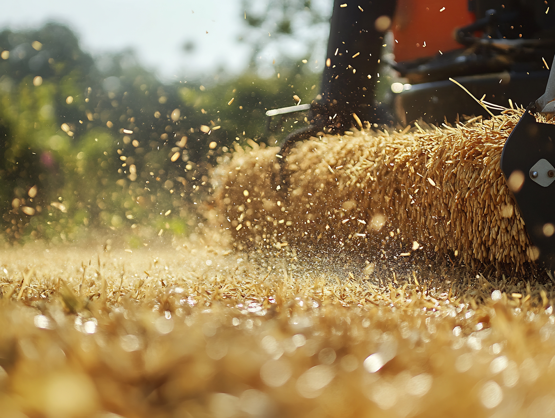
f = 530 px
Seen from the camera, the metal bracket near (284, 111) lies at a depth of 1.38 meters.
